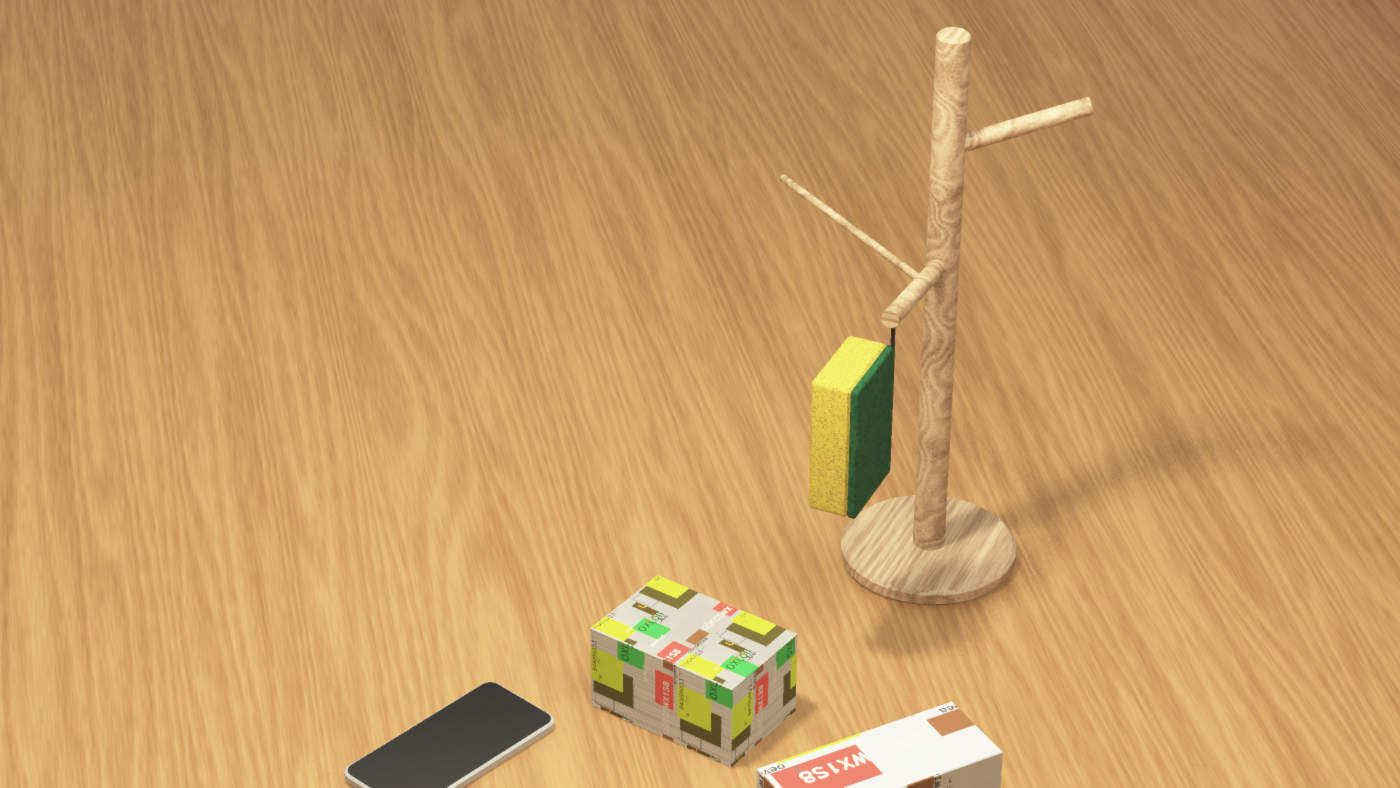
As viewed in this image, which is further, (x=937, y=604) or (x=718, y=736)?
(x=937, y=604)

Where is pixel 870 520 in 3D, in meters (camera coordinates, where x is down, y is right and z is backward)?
(0.098, 0.132, -2.589)

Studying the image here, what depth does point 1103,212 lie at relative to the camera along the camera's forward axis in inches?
119.57

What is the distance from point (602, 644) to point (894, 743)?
0.833 feet

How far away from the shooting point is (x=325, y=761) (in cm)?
235.5

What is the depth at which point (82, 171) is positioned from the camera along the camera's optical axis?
121.86 inches

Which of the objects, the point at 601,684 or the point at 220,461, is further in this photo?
the point at 220,461

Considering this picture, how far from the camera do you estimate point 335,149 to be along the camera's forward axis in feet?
10.28

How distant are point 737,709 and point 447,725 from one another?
0.696ft

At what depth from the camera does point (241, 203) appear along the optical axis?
3.04m

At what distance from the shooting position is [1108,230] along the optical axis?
3009 millimetres

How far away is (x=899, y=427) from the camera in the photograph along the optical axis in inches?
107.42

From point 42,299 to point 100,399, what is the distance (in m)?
0.18

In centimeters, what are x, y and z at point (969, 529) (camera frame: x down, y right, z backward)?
(10.5, 20.8, -257.9)

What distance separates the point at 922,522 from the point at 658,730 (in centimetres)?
29.5

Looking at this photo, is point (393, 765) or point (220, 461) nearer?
point (393, 765)

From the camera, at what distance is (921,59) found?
330.0 cm
